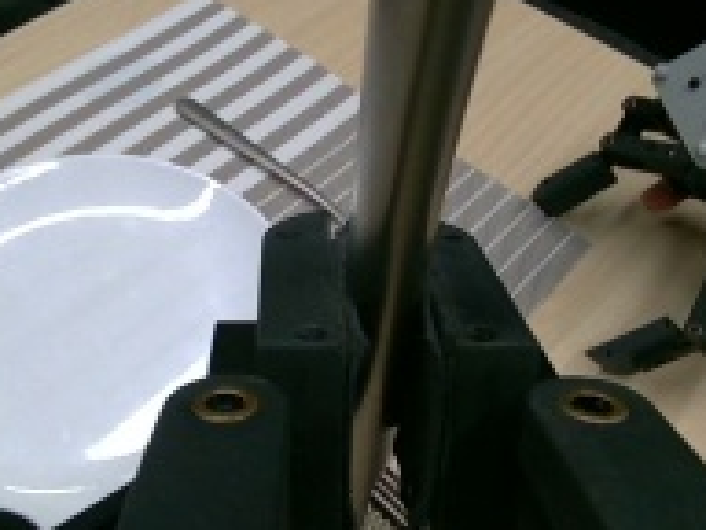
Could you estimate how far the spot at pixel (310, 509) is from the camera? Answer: Depth: 8.1 centimetres.
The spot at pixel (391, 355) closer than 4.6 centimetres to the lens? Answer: no
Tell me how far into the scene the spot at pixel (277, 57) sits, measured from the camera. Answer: 48.5 centimetres, roughly.
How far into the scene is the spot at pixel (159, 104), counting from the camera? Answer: Estimated at 45.1 centimetres.
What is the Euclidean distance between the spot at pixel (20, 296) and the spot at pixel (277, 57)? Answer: About 21.7 centimetres, straight-line.
